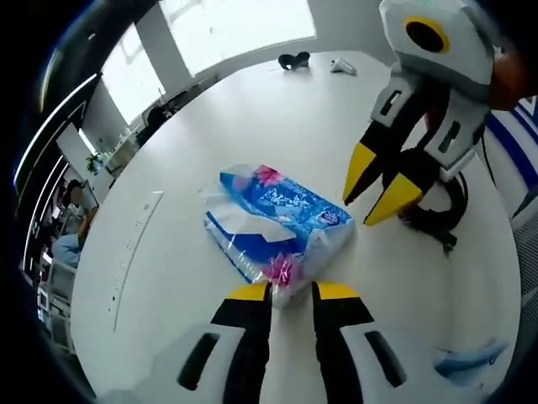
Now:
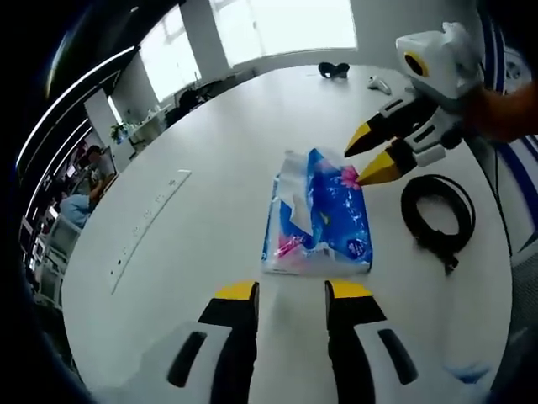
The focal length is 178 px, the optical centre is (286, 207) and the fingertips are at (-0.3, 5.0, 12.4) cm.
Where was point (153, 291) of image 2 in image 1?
[149, 321]
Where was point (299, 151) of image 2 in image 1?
[268, 148]
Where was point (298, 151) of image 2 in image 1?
[266, 148]
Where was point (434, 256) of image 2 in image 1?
[429, 236]
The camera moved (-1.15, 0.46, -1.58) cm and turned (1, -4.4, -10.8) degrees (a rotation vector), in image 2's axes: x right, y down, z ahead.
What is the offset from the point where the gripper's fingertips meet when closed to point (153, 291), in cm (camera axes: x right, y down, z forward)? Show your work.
Match in image 1: (149, 321)
Lens distortion: too large to triangulate
Depth ≈ 16.7 cm
Right of the camera ≈ -17.6 cm
Down from the camera ≈ 11.1 cm
Offset = (right, down, depth) - fingertips = (-17.6, 11.1, 16.7) - (-0.3, 5.0, 12.4) = (-17.3, 6.1, 4.3) cm
Between the fingers? no
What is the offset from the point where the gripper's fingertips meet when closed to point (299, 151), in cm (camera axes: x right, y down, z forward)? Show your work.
Match in image 1: (268, 148)
Lens distortion: small
Without the rotation = (268, 148) rotated by (-1, 4.4, 10.8) degrees = (293, 151)
Disparity in x = 293 - 299 = -6 px, too small to triangulate
Depth ≈ 28.3 cm
Right of the camera ≈ 2.2 cm
Down from the camera ≈ -9.2 cm
Offset = (right, down, depth) - fingertips = (2.2, -9.2, 28.3) - (-0.3, 5.0, 12.4) = (2.5, -14.2, 15.9) cm
Between the fingers? no
